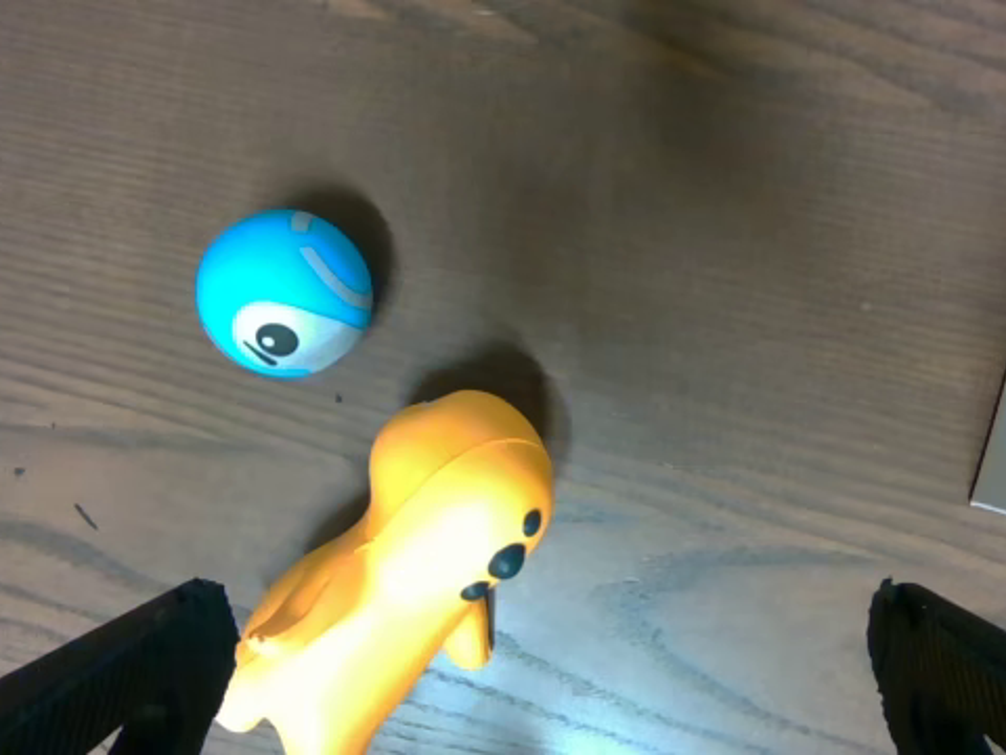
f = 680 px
**Check whether the width of the blue ball toy at column 283, row 275 is under 3 cm. True or false?**
False.

**If I'm looking through this camera, how far away is the yellow duck-like toy at column 378, row 600?**
About 21 cm.

**How far is the blue ball toy at column 283, row 275 from where the picture was taken?**
About 22 cm.

